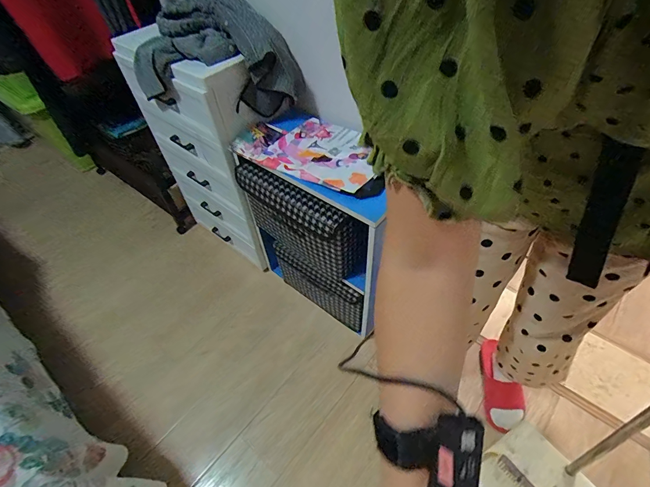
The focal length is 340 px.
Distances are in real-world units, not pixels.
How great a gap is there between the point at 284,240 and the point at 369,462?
2.192 ft

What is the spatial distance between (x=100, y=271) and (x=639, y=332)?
6.298ft

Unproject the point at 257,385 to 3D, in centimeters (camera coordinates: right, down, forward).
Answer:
(-21.4, 44.9, 108.0)

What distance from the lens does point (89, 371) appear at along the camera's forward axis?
1.09m

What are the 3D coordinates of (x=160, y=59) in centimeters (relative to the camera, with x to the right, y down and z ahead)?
(-41.8, -46.6, 86.7)

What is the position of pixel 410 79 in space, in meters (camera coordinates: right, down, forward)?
(0.045, -0.087, 0.182)

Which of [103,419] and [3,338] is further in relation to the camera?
[103,419]

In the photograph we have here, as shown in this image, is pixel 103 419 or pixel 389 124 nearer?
pixel 389 124

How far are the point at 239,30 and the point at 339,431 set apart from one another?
111.0 centimetres

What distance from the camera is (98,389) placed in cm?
106.6

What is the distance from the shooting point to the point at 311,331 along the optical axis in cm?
116.3

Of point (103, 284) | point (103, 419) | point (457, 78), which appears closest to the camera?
point (457, 78)

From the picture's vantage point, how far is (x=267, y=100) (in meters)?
0.92

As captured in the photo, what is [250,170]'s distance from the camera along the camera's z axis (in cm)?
91.9

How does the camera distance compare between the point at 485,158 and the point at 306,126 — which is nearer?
the point at 485,158

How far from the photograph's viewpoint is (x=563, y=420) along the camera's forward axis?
95.7cm

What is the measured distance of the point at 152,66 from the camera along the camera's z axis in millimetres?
864

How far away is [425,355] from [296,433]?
2.843 feet

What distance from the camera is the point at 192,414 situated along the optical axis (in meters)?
1.05

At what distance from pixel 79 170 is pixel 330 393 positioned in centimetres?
147.3

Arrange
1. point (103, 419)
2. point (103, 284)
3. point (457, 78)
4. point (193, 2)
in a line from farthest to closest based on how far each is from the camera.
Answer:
point (103, 284)
point (103, 419)
point (193, 2)
point (457, 78)

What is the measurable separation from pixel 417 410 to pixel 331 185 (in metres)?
0.57

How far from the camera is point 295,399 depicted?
3.473 feet
